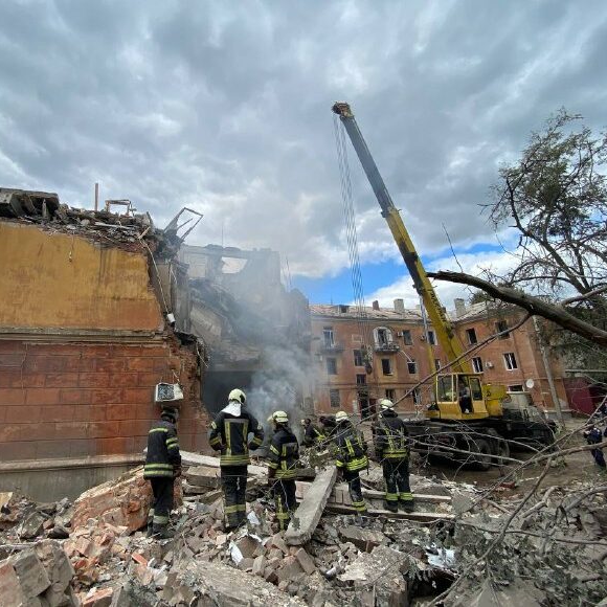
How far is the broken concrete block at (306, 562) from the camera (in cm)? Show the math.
Edge pixels: (297, 549), (313, 572)
Physical span ~ 29.9 cm
Apparent span = sqrt((313 - 297)**2 + (572 - 549)**2) = 28 px
Focal length ~ 390 px
Depth = focal length * physical span / apparent span = 390 * 29.9 / 28 = 416.5 cm
